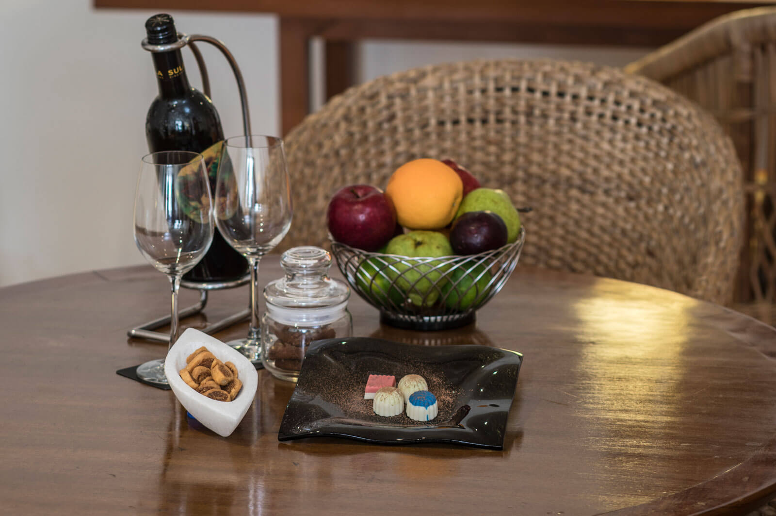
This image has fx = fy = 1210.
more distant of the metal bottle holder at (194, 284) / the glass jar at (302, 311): the metal bottle holder
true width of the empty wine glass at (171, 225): 2.7 inches
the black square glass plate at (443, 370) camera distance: 43.8 inches
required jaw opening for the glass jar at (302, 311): 3.4 inches
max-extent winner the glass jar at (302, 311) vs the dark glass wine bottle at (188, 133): the dark glass wine bottle
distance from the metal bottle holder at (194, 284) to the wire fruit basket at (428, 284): 10.2 inches
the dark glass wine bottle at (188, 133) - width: 3.0 inches
